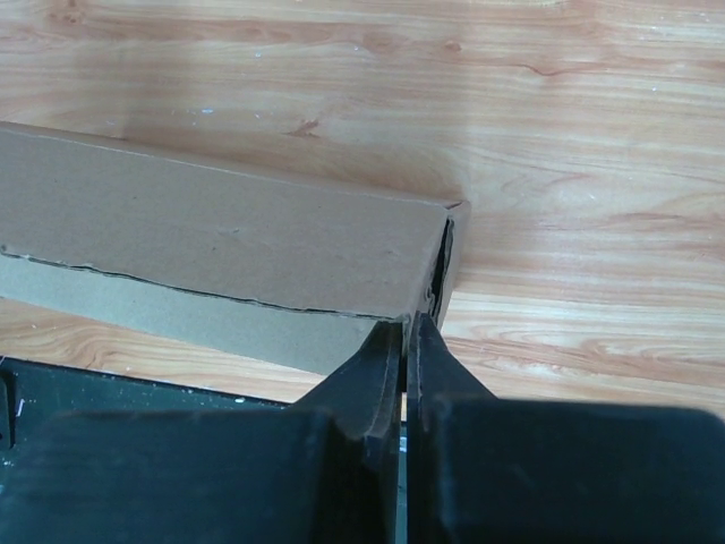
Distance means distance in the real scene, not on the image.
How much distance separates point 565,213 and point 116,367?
0.37 metres

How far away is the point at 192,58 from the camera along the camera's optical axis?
34.8cm

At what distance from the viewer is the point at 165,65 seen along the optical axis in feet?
1.16

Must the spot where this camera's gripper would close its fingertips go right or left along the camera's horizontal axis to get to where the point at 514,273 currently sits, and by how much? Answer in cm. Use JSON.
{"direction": "right", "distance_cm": 9.6}

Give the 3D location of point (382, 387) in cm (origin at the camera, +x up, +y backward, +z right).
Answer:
(-2.1, -8.9, 0.4)

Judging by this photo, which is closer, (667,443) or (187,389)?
(667,443)

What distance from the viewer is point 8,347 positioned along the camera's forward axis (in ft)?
1.42

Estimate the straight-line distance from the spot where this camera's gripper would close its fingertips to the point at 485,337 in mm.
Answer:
201

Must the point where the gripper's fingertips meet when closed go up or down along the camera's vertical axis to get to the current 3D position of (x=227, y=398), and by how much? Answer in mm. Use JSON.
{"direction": "down", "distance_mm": 82}

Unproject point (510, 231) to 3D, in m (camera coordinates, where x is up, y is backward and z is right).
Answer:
(0.027, -0.315, 0.098)

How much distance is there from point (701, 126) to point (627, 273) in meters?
0.10

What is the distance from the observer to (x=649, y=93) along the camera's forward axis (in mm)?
280

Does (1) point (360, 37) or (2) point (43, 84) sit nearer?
(1) point (360, 37)

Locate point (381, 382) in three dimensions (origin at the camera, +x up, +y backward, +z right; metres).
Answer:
(-0.021, -0.092, 0.004)

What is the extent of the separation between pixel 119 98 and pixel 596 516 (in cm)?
41.3

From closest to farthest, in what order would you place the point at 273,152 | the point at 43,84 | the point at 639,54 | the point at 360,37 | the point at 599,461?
the point at 599,461
the point at 639,54
the point at 360,37
the point at 273,152
the point at 43,84

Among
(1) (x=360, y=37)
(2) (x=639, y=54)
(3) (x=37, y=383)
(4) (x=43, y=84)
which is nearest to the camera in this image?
(2) (x=639, y=54)

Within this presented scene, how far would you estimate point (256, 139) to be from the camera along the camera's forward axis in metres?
0.35

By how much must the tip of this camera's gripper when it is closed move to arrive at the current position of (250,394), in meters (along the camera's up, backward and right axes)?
(-0.078, -0.236, -0.092)

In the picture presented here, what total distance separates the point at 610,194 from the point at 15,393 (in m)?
0.50

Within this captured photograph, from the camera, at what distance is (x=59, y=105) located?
0.38 m

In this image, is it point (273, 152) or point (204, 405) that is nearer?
point (273, 152)

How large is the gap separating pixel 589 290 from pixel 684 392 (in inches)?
3.70

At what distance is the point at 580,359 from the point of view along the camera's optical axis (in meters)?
0.32

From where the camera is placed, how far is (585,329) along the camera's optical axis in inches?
12.36

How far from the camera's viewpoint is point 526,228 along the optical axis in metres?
0.31

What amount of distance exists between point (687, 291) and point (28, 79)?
0.49 meters
